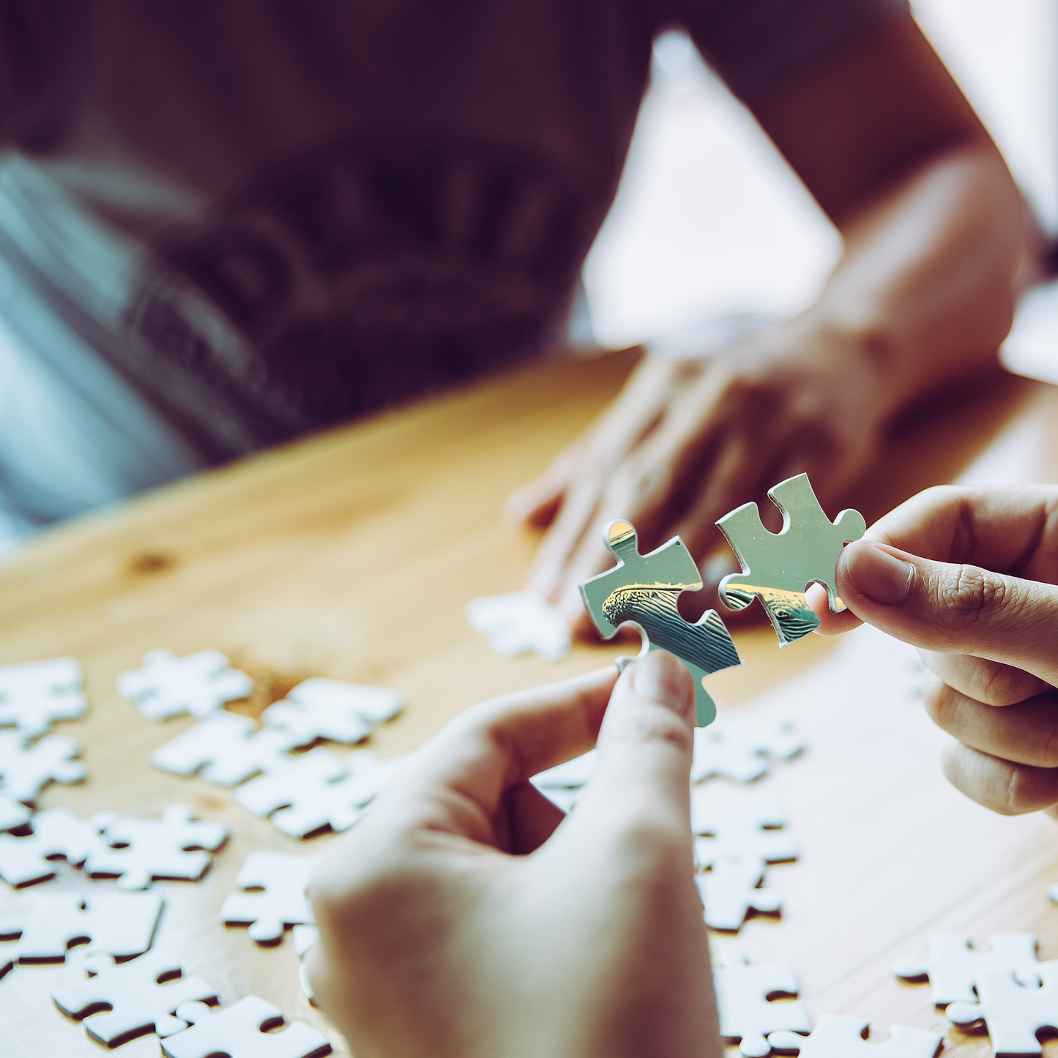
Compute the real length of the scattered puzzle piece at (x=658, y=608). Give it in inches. Approx. 1.5 in.
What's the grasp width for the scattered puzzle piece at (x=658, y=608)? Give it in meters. Approx. 0.021 m.
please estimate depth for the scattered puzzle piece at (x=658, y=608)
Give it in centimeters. Approx. 24.6 cm.
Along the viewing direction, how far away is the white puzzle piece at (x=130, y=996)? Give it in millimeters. Approx. 250 mm.
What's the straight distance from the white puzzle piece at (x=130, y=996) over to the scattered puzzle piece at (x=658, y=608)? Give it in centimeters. Approx. 11.8 cm.
